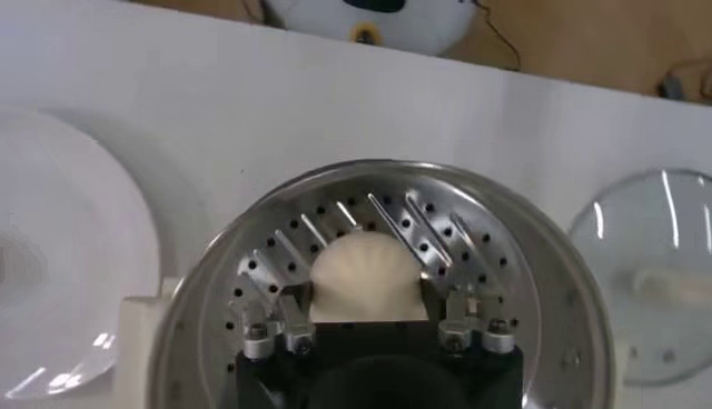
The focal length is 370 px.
Roughly how far is the point at column 146, row 255 from the point at column 60, row 358 in the actual scene? Roughly is fine.
17 cm
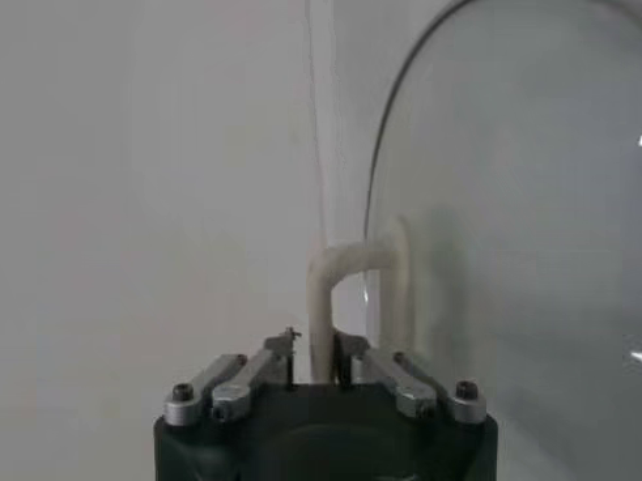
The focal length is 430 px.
Roughly how far is the point at column 606, row 101 from the point at column 263, row 199 in the actual scene? Roughly is fine.
46 cm
